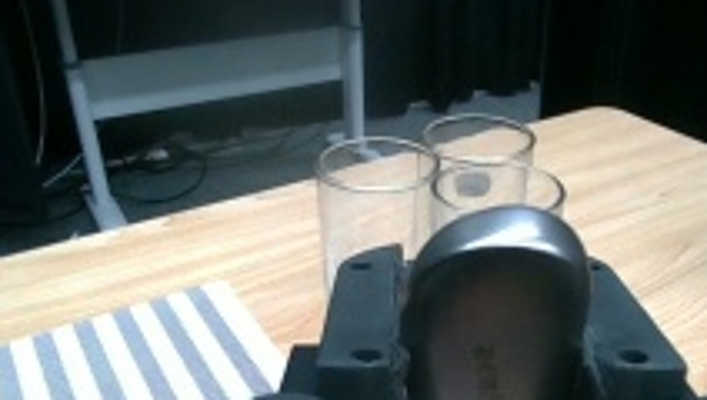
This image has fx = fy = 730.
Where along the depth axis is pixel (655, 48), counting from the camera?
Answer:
That's 5.0 ft.
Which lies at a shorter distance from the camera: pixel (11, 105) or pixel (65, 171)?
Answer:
Closer: pixel (11, 105)
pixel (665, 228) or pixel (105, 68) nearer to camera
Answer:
The nearer one is pixel (665, 228).
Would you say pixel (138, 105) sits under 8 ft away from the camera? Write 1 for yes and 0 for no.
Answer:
1
